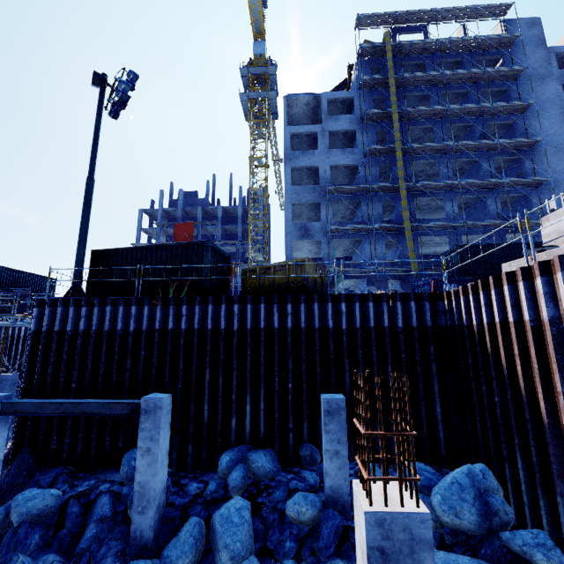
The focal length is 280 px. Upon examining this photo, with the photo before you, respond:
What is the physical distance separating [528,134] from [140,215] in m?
59.4

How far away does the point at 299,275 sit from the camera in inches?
435

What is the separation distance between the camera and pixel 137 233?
5503 centimetres

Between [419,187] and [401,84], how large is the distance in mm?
12018

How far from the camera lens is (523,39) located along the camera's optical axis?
3034 cm

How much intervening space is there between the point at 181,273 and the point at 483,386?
11.5 m

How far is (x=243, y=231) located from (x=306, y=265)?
47.1 m

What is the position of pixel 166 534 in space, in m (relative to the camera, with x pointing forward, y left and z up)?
(7.39, 3.02, -6.62)

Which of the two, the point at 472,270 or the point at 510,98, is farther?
the point at 510,98

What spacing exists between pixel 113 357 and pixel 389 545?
36.0 ft

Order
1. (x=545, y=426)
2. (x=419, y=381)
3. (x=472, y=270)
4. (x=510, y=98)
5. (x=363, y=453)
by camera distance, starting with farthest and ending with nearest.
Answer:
(x=510, y=98) > (x=472, y=270) > (x=419, y=381) > (x=545, y=426) > (x=363, y=453)

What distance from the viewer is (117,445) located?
1007 cm

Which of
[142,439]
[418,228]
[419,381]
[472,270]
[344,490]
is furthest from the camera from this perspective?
[418,228]

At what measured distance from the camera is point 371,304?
407 inches

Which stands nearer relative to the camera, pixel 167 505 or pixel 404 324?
pixel 167 505

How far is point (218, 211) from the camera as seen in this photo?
5484 cm

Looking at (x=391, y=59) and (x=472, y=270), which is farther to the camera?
(x=391, y=59)

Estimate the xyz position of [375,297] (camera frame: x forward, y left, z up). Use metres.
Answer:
(10.52, -3.50, -0.58)

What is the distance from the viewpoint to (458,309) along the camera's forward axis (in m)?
9.41

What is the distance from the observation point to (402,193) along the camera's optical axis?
2527cm

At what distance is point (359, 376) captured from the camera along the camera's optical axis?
10.1 feet

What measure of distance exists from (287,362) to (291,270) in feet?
13.0

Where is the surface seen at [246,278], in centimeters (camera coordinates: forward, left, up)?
(1350, 171, 15)
